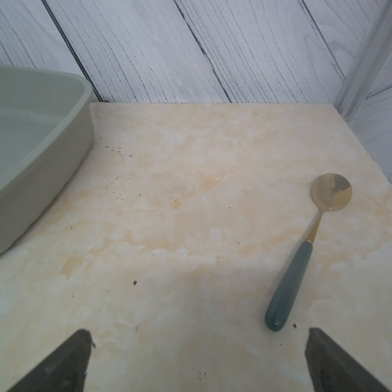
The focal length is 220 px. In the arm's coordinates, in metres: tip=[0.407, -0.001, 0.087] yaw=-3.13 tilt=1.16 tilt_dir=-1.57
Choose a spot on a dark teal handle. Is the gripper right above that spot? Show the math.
Dark teal handle: at (292, 282)
Where the gripper would land: (198, 361)
Gap right in the picture ≈ 0.078 m
Gap up in the picture ≈ 0.050 m
Picture right, in the arm's axes = (cos(yaw), sin(yaw)) = (cos(-3.13), sin(-3.13)) = (-1.000, -0.012)
Picture up, in the arm's axes = (-sin(yaw), cos(yaw)) = (0.012, -1.000)
Move = gap right × picture right + gap up × picture up = 0.078 × (-1.000, -0.012) + 0.050 × (0.012, -1.000) = (-0.077, -0.051) m
New position = tip + move = (0.407, -0.001) + (-0.077, -0.051) = (0.330, -0.052) m
Distance to move = √((-0.077)² + (-0.051)²) = 0.092 m
Lined up (within 0.02 m)? 0.092 ≥ 0.02, so no
